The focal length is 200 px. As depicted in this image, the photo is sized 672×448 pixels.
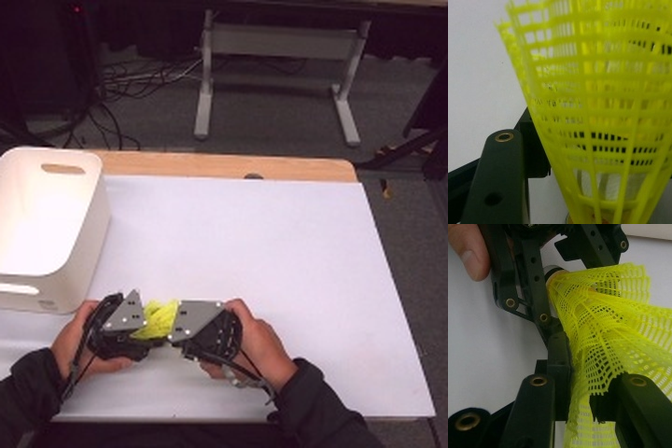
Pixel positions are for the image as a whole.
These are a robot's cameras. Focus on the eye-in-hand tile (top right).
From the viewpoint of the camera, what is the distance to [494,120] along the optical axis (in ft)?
0.421

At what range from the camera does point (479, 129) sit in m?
0.128

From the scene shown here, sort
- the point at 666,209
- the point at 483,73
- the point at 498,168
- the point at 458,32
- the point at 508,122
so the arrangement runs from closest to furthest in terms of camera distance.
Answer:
the point at 498,168, the point at 666,209, the point at 508,122, the point at 483,73, the point at 458,32

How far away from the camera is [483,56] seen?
0.518ft

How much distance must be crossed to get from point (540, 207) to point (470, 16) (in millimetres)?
170

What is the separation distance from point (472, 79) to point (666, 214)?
14.3 cm

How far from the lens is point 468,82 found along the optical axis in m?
0.148

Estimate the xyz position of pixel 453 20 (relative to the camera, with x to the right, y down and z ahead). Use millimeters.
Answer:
(-91, -80, 188)

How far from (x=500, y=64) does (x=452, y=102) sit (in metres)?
0.040

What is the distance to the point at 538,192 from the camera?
102mm

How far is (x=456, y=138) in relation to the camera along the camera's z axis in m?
0.129

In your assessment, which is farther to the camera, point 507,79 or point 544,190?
point 507,79

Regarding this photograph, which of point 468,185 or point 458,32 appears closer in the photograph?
point 468,185

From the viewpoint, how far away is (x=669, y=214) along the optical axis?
88mm

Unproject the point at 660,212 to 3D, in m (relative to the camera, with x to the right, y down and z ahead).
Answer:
(0.047, 0.047, 0.090)

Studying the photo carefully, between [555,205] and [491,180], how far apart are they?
0.047 m

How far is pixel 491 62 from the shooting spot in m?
0.153
